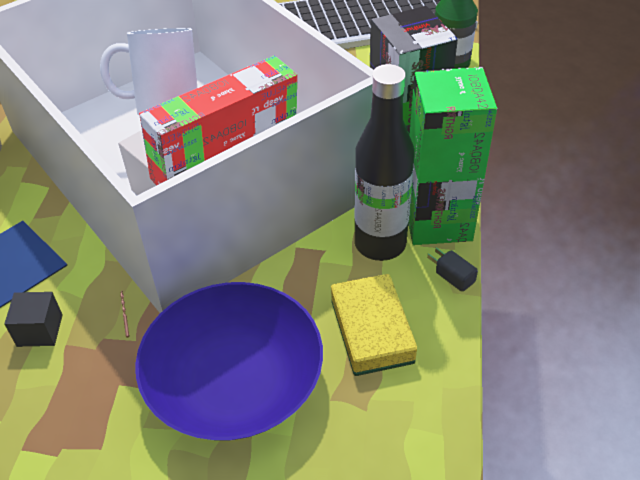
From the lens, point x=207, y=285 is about 839 mm away.
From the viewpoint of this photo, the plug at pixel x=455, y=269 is 831 mm away.
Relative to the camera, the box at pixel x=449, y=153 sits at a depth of 787 mm.
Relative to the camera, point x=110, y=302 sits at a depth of 843 mm.
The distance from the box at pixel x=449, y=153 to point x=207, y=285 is 291 mm.
